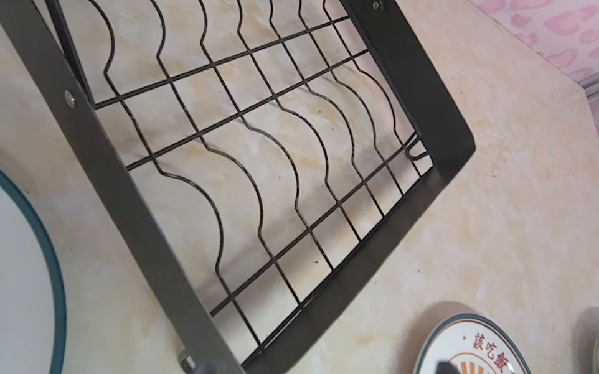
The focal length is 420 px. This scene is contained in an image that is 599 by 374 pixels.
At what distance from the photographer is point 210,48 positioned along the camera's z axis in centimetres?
28.6

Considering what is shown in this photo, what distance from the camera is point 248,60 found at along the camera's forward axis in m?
0.303

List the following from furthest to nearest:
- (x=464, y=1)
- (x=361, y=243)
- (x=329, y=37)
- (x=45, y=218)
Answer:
1. (x=464, y=1)
2. (x=329, y=37)
3. (x=361, y=243)
4. (x=45, y=218)

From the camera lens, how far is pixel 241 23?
309 millimetres

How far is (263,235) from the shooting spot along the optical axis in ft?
0.907

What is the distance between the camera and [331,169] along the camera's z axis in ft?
1.065

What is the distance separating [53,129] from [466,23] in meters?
0.555

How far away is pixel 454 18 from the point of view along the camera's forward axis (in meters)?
0.573

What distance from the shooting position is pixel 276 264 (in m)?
0.276

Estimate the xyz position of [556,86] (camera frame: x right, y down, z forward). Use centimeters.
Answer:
(46.7, -17.1, 72.0)

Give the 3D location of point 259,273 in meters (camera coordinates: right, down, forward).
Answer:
(-0.024, 0.050, 0.271)

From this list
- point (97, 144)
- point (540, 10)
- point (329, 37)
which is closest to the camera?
point (97, 144)

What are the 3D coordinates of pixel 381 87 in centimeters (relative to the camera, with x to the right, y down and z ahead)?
(7.9, -9.0, 39.1)

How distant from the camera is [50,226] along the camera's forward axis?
9.17 inches

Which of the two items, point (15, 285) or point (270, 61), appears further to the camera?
point (270, 61)

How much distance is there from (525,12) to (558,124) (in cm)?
18.9

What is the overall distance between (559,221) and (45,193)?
595 millimetres

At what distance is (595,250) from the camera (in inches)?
23.54

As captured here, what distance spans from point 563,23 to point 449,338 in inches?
24.21

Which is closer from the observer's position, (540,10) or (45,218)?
(45,218)

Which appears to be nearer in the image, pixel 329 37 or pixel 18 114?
pixel 18 114

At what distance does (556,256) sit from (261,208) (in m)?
0.439

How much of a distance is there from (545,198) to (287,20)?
43.4 cm
